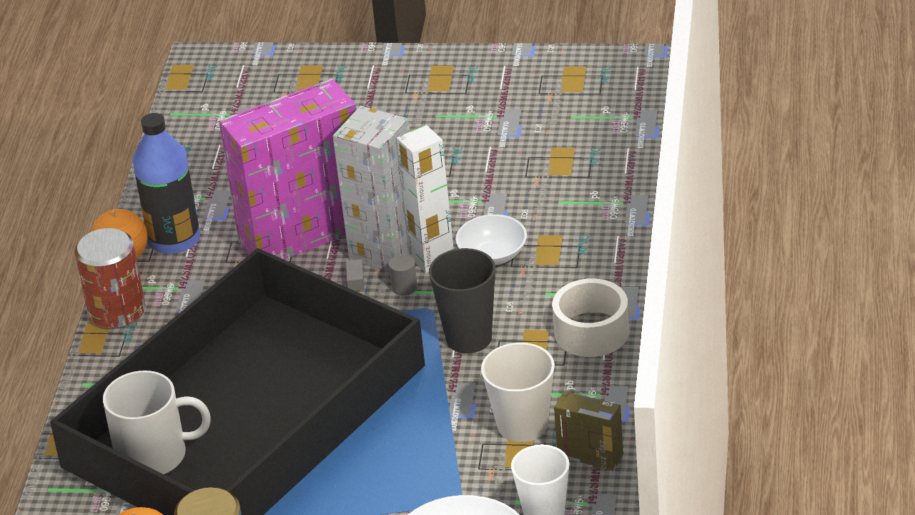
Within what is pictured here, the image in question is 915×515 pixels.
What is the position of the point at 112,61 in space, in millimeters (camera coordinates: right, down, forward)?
(-654, -372, 5374)

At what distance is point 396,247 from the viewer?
3608mm

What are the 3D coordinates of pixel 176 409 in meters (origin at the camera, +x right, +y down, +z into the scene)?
(-0.332, 0.179, 3.348)

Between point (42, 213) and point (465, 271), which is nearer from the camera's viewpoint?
point (465, 271)

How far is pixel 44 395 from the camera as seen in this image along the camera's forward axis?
182.90 inches

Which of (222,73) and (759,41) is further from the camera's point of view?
(759,41)

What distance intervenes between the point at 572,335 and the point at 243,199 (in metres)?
0.470

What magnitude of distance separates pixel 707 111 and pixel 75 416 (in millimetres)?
927

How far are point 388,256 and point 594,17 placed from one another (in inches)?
72.36

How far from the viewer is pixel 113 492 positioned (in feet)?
10.980

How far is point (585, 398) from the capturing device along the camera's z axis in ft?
10.818

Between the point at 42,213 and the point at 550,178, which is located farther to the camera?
the point at 42,213

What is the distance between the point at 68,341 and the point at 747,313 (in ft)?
3.719

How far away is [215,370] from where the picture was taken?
3.503 meters

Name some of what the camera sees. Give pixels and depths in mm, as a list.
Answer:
- box [589,430]: 3289 mm

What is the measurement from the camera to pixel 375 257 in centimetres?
362.6

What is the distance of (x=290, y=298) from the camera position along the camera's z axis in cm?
357.6

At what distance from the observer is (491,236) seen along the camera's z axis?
3.660m
